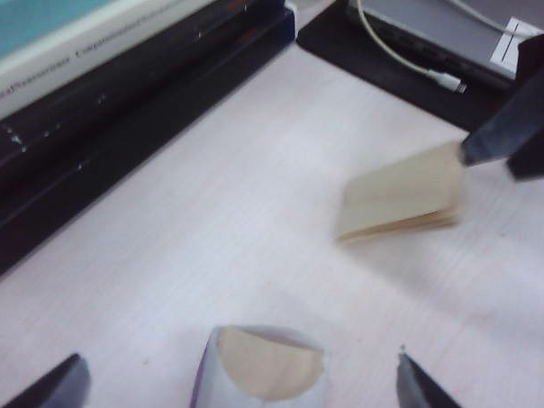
Find the depth of the point at 274,123. Tell me briefly.
Roughly 29.2 centimeters from the viewpoint.
Find the depth of the point at 181,192. Tell me briefly.
Roughly 24.7 centimeters from the viewpoint.
Find the depth of the point at 449,136. Tell me briefly.
Roughly 30.9 centimeters from the viewpoint.
Find the depth of the point at 402,256. Tell me briefly.
Roughly 24.2 centimeters from the viewpoint.
Find the depth of the point at 379,170. Tell me briefly.
Roughly 24.8 centimeters from the viewpoint.
Find the depth of the point at 193,284. Tell me briefly.
Roughly 21.5 centimeters from the viewpoint.
Is the point at 389,256 at less than 60 centimeters from the camera? True or false?
true
